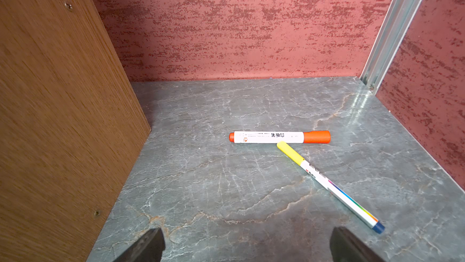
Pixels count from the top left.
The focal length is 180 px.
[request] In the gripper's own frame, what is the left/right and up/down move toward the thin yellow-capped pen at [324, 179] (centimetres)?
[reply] 9.4 cm right, then 5.0 cm down
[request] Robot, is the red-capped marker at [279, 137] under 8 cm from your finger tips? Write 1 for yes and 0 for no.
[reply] 0
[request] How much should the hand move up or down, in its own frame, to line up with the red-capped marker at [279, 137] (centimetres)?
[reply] 2.9 cm down
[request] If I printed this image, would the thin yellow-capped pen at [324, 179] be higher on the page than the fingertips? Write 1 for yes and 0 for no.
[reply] 1
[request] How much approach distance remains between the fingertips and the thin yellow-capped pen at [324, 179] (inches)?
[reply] 4.2 in
